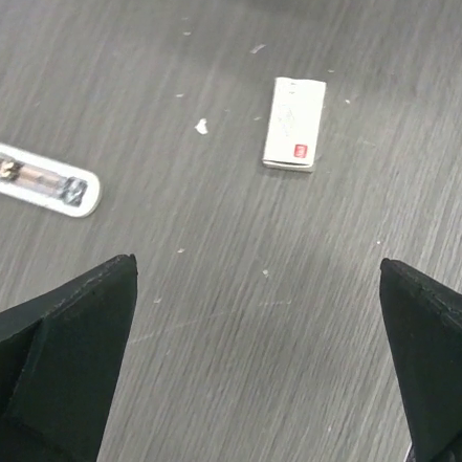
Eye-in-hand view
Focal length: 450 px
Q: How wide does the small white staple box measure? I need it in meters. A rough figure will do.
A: It measures about 0.03 m.
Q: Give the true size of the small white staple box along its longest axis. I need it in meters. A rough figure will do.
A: It's about 0.06 m long.
